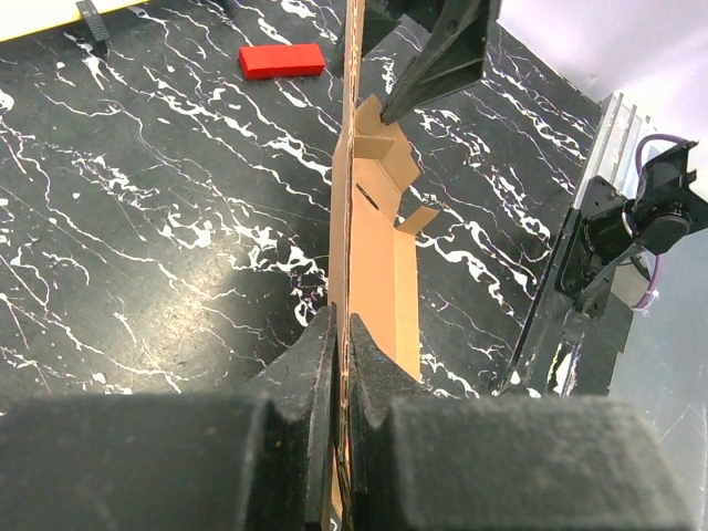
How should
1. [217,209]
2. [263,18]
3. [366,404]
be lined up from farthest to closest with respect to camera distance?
[263,18], [217,209], [366,404]

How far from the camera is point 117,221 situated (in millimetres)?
350

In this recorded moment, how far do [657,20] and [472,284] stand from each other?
1.544 feet

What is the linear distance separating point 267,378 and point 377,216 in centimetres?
30.5

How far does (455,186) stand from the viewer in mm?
493

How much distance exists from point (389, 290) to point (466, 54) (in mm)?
194

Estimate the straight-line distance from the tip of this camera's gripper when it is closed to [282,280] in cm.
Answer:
24.1

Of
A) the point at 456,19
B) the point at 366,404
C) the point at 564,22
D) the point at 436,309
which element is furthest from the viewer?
the point at 564,22

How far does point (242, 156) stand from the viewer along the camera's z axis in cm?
40.9

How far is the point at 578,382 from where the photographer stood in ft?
1.537

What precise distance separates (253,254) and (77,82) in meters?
0.214

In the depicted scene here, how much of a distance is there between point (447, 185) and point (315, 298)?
21.0cm

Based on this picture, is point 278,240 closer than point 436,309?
Yes

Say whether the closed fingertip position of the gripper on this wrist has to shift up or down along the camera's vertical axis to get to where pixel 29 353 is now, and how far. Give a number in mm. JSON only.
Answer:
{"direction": "down", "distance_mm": 41}

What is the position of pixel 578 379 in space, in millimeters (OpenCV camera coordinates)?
(253, 122, 469)

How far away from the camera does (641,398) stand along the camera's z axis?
49.6 centimetres

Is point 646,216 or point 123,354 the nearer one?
point 123,354

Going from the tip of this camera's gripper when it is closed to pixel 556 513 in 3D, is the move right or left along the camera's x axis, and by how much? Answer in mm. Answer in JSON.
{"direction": "right", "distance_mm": 16}

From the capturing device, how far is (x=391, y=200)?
0.407 meters

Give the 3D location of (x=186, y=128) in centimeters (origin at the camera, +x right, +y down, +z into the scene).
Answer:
(-14.7, -12.8, 39.7)

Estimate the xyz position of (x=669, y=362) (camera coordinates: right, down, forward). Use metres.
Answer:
(0.402, 0.117, 0.532)

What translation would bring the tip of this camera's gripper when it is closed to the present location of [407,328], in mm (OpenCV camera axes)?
(58, 36, 248)

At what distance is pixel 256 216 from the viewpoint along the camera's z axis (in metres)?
0.394

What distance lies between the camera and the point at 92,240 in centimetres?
33.8

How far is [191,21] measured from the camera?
1.427 ft

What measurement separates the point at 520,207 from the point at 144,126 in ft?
1.365

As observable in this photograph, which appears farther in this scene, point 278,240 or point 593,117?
point 593,117
